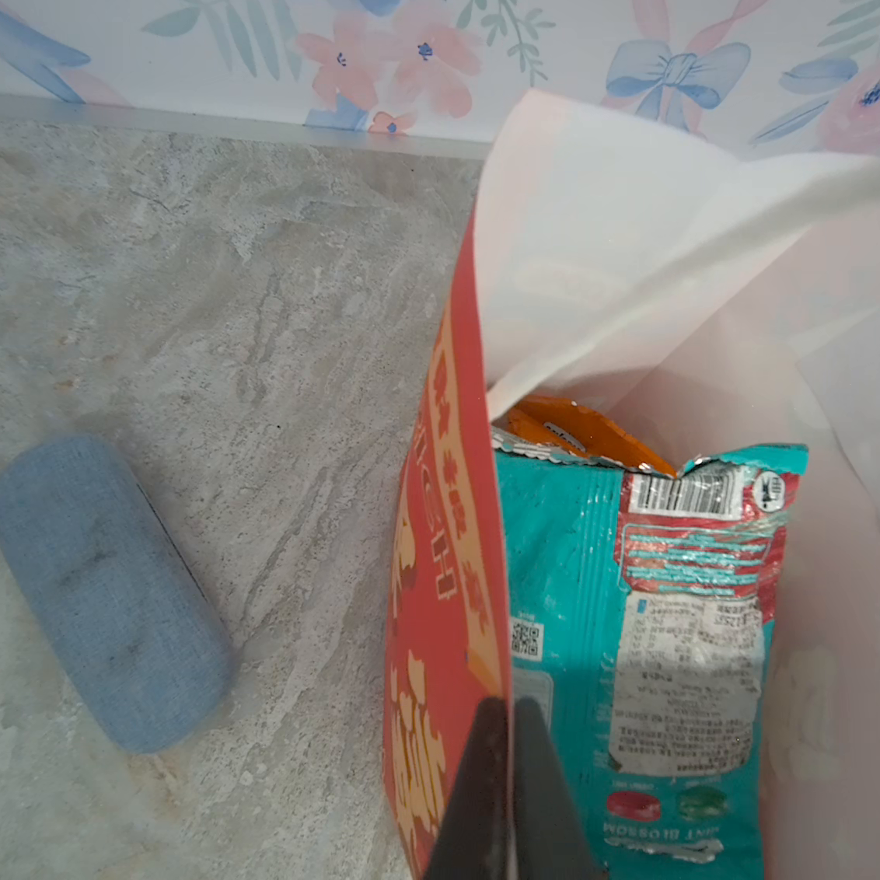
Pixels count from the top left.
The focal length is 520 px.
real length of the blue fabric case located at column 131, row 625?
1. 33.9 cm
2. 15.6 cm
2
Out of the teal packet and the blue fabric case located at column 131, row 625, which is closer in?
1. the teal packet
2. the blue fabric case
1
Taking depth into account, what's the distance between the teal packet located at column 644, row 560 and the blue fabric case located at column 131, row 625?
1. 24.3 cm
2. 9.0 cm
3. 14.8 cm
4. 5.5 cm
1
